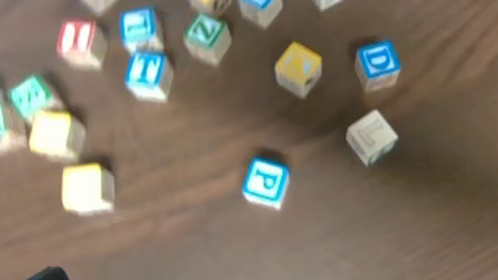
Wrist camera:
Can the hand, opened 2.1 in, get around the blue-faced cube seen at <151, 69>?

yes

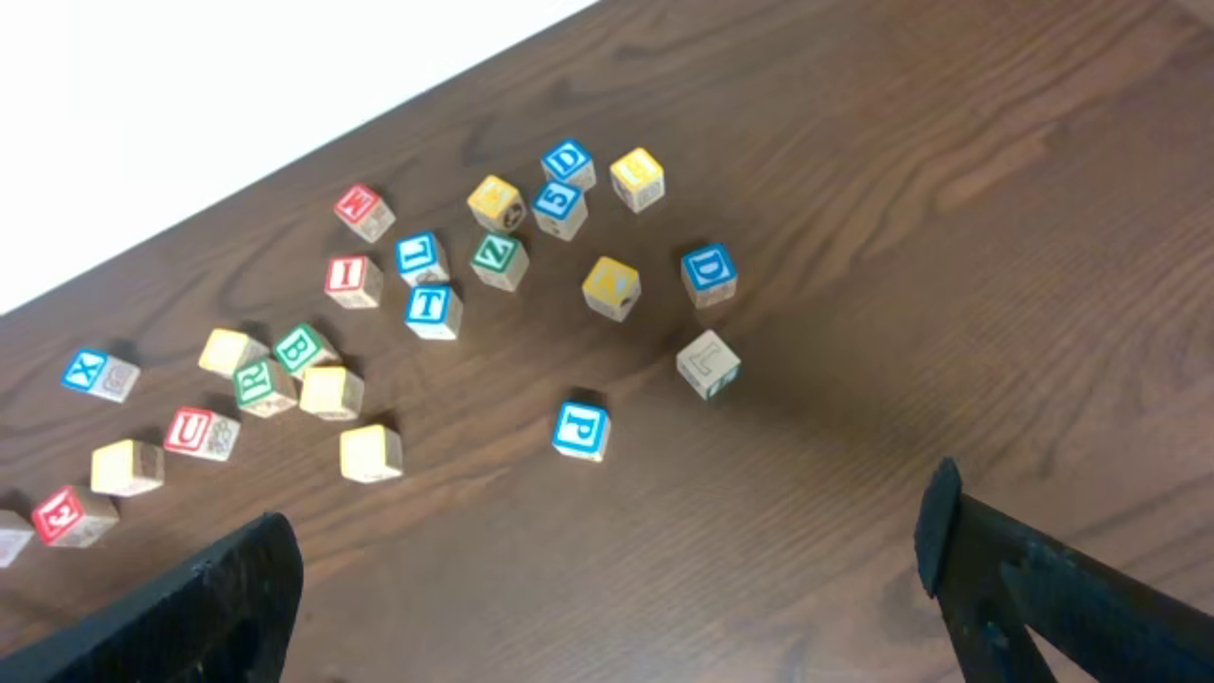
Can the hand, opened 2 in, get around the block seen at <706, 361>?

yes

